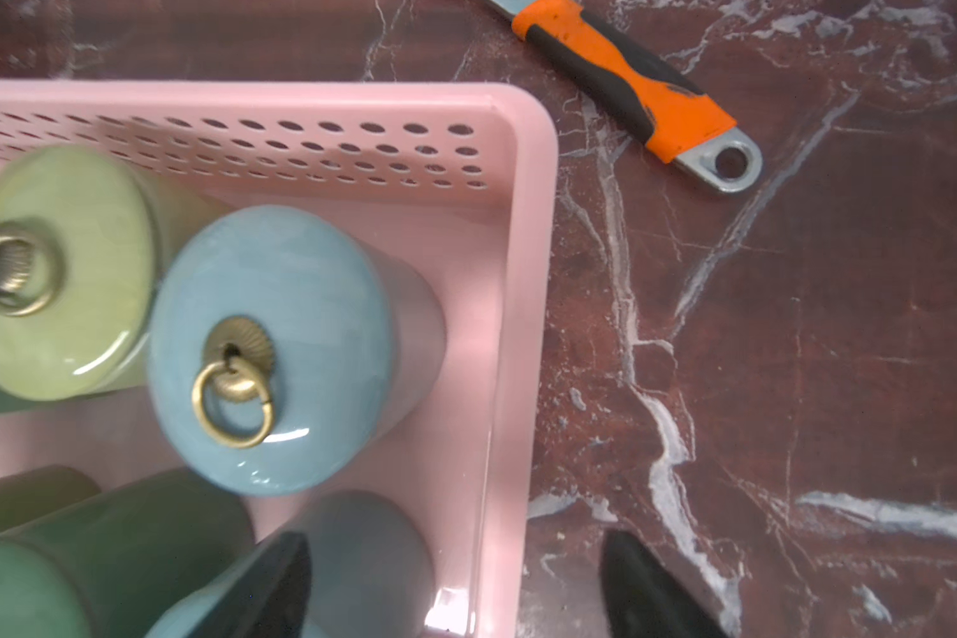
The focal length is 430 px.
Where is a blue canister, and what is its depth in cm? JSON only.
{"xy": [299, 331], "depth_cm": 11.7}
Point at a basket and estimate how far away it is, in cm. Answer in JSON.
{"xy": [423, 166], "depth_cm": 16.8}
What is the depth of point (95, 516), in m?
0.166
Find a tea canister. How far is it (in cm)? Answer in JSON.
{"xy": [78, 227], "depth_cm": 13.0}
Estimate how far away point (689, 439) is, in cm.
18.6
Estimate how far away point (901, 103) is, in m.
0.177
